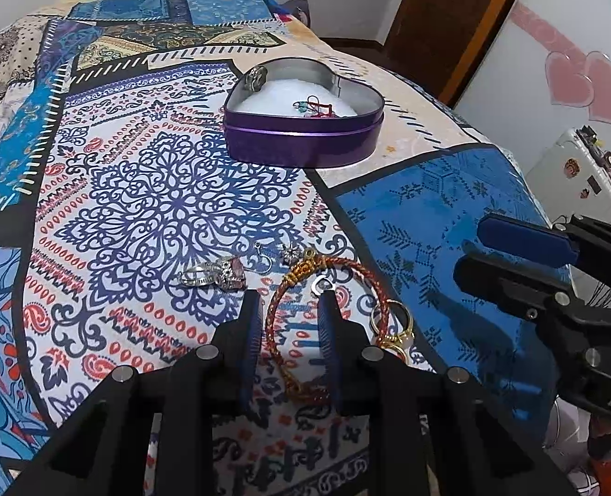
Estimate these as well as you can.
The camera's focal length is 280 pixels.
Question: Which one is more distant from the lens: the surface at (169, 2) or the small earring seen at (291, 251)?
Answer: the surface at (169, 2)

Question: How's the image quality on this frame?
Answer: The scene is adequately lit and mostly clear, with somewhat grainy, over-sharpened detail.

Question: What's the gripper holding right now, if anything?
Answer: Nothing gripped; the jaws are open.

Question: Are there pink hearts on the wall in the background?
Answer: Yes, pink hearts.

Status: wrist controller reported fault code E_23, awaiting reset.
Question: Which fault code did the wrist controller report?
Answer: E_23

